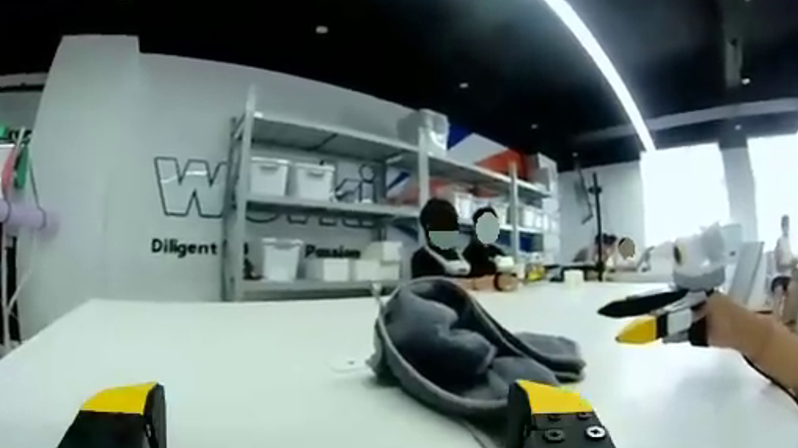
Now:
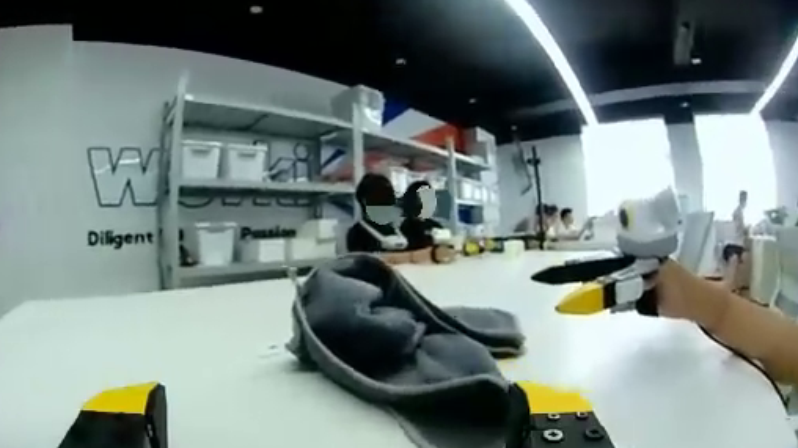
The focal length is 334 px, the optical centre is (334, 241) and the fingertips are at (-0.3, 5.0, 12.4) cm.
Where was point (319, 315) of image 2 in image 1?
[401, 334]
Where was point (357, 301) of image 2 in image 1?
[438, 322]
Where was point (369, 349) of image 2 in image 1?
[450, 368]
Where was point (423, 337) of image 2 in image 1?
[494, 358]
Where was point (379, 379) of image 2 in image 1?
[457, 394]
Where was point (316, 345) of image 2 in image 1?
[398, 361]
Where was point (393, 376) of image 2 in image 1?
[468, 392]
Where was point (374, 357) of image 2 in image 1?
[451, 375]
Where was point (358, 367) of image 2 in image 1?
[438, 383]
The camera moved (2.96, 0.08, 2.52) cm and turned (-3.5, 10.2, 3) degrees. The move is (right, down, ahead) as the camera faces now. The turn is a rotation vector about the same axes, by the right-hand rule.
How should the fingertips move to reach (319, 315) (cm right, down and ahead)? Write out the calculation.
Same point in image 1: (401, 334)
Lens distortion: too large to triangulate
Depth ≈ 33.2 cm
Right of the camera = (x − centre x) × depth ÷ focal length = (319 − 334) × 33.2 ÷ 334 = -1.5 cm
Down from the camera = (y − centre y) × depth ÷ focal length = (315 − 241) × 33.2 ÷ 334 = 7.4 cm
Offset = (right, down, depth) − fingertips = (-1.5, 7.4, 33.2) − (-0.3, 5.0, 12.4) = (-1.2, 2.4, 20.8) cm
If I closed now, would that point be between the fingertips? no
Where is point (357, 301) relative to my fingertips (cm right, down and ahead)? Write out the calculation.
Same point in image 1: (438, 322)
Lens distortion: too large to triangulate
Depth ≈ 31.4 cm
Right of the camera = (x − centre x) × depth ÷ focal length = (357 − 334) × 31.4 ÷ 334 = 2.2 cm
Down from the camera = (y − centre y) × depth ÷ focal length = (301 − 241) × 31.4 ÷ 334 = 5.6 cm
Offset = (right, down, depth) − fingertips = (2.2, 5.6, 31.4) − (-0.3, 5.0, 12.4) = (2.5, 0.6, 19.0) cm
If I closed now, would that point be between the fingertips? no
